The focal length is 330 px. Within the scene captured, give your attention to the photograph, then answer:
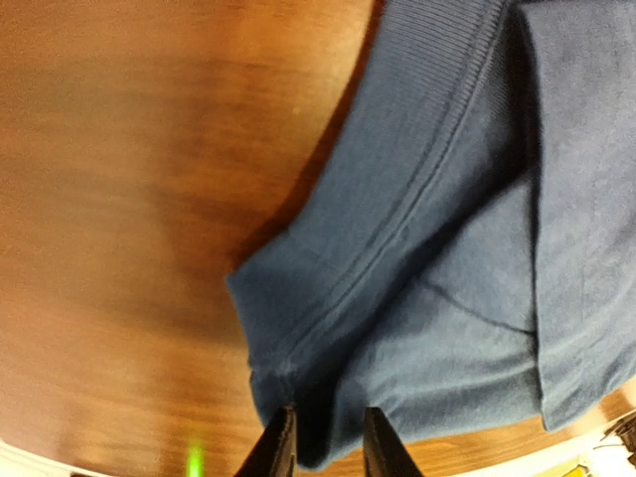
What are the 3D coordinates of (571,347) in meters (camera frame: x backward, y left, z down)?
(-0.098, -0.092, 0.037)

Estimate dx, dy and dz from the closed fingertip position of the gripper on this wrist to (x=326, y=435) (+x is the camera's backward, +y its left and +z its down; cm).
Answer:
(0.1, 0.1, 0.4)

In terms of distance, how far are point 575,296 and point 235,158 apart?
0.109 m

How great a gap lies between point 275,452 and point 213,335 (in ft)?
0.136

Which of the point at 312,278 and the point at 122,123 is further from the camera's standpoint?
the point at 312,278

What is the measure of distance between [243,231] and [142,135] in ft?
0.105

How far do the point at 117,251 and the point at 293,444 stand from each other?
72 millimetres

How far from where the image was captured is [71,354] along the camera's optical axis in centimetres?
9.3

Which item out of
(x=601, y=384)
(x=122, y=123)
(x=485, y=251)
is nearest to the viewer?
(x=122, y=123)

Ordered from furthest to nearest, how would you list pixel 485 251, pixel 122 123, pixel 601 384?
1. pixel 601 384
2. pixel 485 251
3. pixel 122 123

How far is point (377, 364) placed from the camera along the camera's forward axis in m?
0.088

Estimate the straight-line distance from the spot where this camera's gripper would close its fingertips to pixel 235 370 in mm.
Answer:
36

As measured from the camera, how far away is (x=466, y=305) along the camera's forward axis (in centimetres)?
8.3

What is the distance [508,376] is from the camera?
0.346 feet

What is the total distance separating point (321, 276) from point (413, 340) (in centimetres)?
3.0

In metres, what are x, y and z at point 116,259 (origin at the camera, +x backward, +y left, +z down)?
(-0.075, 0.055, 0.003)

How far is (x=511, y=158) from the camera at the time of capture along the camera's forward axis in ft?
0.226

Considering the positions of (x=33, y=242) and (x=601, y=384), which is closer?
(x=33, y=242)

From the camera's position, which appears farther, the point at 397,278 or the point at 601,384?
the point at 601,384

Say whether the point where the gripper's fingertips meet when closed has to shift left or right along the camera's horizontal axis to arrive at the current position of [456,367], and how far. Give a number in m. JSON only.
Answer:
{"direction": "right", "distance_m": 0.041}

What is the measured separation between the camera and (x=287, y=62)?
0.187 ft

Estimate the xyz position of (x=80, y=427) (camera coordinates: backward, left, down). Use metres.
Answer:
(-0.124, 0.127, 0.093)

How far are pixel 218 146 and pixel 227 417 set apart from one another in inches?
4.40

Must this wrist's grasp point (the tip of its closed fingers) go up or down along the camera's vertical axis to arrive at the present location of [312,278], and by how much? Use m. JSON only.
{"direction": "up", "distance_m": 0.046}

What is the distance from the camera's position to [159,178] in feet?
0.216

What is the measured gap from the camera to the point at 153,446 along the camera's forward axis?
138mm

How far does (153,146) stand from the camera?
0.203 feet
